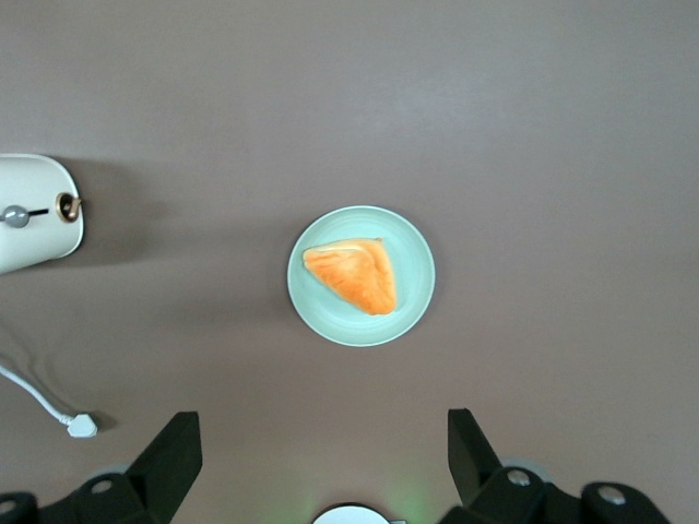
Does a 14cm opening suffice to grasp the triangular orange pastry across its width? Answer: yep
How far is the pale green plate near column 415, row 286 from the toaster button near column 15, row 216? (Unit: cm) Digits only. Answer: 47.0
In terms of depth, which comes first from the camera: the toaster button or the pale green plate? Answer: toaster button
